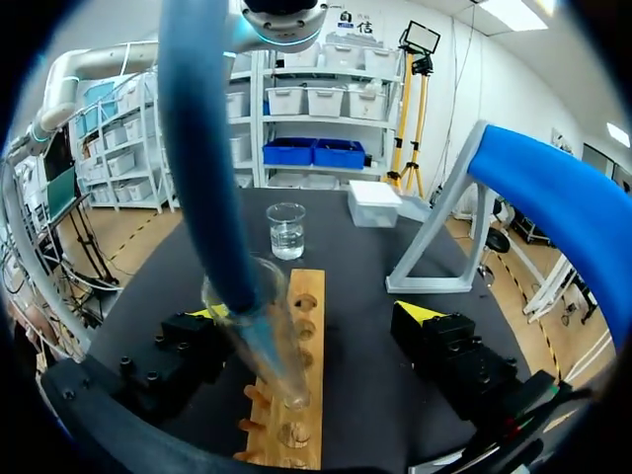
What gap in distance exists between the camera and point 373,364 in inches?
8.05

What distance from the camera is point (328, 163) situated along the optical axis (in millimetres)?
1627

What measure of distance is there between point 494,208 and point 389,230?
1.507 m

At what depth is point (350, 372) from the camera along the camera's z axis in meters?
0.197

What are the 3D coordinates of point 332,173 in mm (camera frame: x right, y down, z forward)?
(129, -606, 2158)

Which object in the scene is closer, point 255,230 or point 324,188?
point 255,230

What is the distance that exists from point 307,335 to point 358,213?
12.90 inches

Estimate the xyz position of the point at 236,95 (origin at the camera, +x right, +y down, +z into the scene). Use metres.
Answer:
(-0.714, -1.154, 1.404)

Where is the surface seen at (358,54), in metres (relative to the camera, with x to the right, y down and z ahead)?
(0.317, -1.431, 1.227)

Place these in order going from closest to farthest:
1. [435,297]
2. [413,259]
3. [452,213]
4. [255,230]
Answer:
1. [413,259]
2. [435,297]
3. [255,230]
4. [452,213]

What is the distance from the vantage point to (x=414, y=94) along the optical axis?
1.677 metres

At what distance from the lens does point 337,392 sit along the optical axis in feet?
0.575

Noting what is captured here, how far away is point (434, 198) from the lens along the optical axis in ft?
7.426

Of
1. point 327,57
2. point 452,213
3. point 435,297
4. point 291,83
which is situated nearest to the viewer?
point 435,297

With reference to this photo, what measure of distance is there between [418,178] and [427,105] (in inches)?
35.30

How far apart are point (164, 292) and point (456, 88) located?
2790 mm

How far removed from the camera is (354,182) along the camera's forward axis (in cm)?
51.7

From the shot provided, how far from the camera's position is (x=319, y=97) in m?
1.330

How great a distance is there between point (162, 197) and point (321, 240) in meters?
2.616

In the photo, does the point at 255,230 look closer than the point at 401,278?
No

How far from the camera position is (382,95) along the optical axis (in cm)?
129.5

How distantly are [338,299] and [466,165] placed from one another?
0.249m

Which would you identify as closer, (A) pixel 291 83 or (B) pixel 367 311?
(B) pixel 367 311
